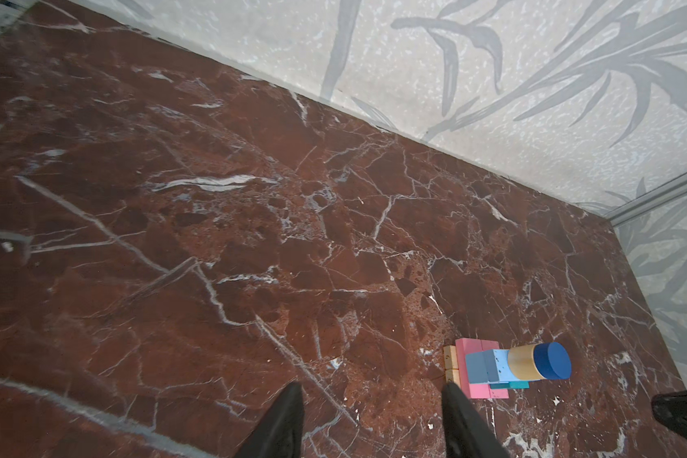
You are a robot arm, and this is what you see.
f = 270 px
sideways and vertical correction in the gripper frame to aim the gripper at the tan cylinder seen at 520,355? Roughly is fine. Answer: right 15 cm, down 13 cm
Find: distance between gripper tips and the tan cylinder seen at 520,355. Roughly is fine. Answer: approx 24 cm
